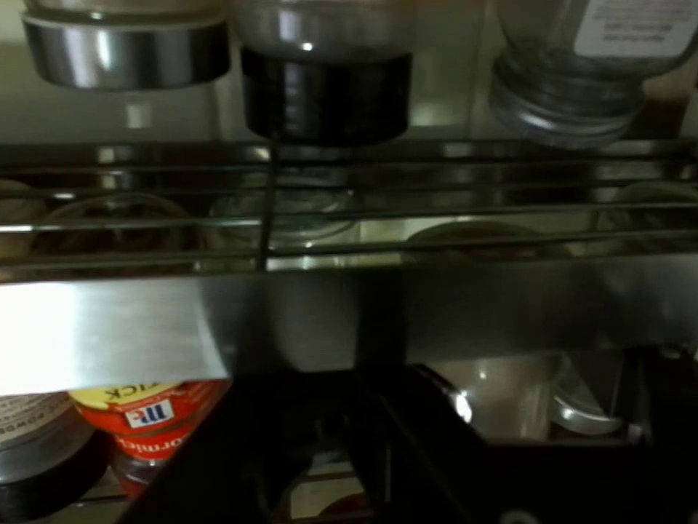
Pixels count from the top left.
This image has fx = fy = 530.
The distance between the lens and the surface at (x=480, y=352) is 4.5 inches.
In this photo, of the surface at (x=568, y=134) and the surface at (x=627, y=143), the more distant one is the surface at (x=627, y=143).
In camera coordinates, the surface at (x=501, y=303) has a depth of 4.3 inches.
The distance from the camera to the surface at (x=474, y=44) exceeds that to the surface at (x=523, y=273) by 2.3 inches.
A straight line from the surface at (x=501, y=303) to the surface at (x=474, y=44) would be 3.8 inches long.
The z-distance from the camera to the surface at (x=614, y=220) is 5.7 inches.
